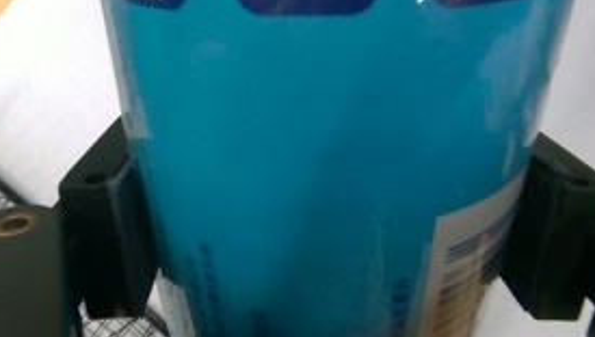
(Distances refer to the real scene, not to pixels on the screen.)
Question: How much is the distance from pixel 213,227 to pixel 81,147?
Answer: About 27.5 cm

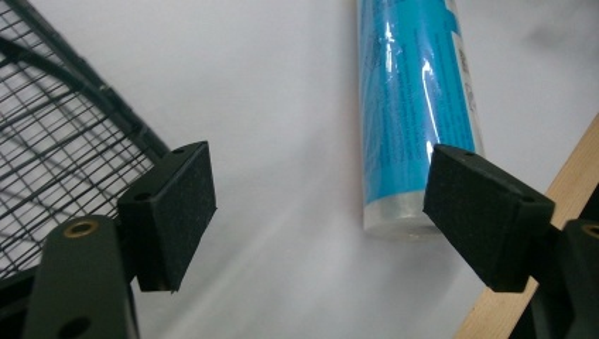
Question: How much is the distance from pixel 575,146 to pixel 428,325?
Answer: About 16.2 cm

